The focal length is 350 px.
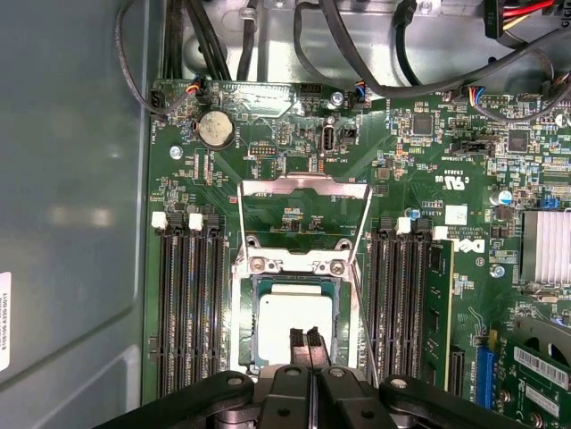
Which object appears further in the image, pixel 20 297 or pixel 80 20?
pixel 80 20

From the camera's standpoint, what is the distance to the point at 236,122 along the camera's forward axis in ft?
0.701

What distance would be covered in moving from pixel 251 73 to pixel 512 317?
0.225 metres

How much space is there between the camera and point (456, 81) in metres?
0.202

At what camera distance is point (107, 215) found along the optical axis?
173mm

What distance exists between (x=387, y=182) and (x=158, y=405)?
17.1 centimetres

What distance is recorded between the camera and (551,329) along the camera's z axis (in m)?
0.168

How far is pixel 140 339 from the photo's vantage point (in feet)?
0.706

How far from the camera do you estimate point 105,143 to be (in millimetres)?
169

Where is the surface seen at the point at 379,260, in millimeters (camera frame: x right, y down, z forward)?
(57, 23, 211)

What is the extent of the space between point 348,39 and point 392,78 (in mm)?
81

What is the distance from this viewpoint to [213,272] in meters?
0.212

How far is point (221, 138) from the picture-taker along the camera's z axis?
0.681 feet

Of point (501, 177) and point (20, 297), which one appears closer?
point (20, 297)

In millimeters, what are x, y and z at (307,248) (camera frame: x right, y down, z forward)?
(14, 16, 214)

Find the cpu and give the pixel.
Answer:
(284, 324)

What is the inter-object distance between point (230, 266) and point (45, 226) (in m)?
0.106

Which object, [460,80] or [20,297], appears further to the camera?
[460,80]
